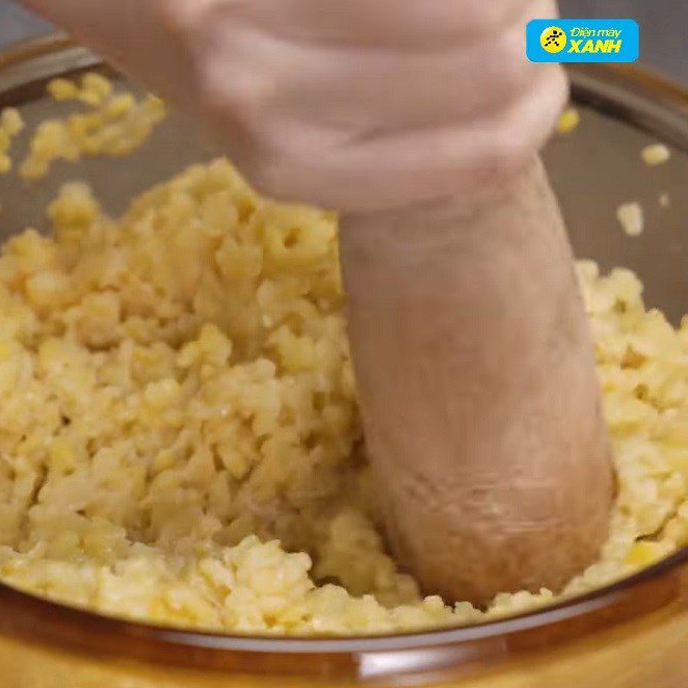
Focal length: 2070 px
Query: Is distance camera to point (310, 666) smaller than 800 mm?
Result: yes
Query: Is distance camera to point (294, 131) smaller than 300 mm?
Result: no
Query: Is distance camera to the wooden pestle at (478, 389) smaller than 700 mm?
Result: yes
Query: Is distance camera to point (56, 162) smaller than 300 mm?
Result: no
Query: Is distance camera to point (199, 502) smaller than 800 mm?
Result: yes
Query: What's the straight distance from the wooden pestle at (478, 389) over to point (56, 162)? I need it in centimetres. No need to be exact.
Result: Close to 18 cm.
